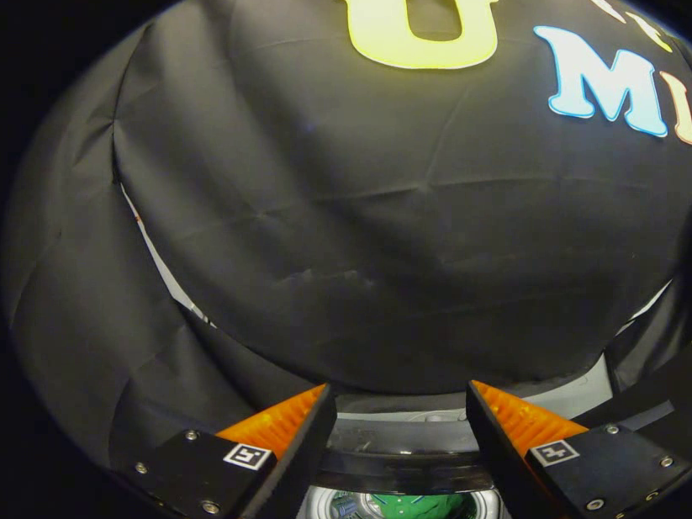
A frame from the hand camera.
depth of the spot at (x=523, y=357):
72.4 centimetres.
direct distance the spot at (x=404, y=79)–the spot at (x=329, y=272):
47.6 centimetres.
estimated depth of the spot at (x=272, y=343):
68.4 centimetres.
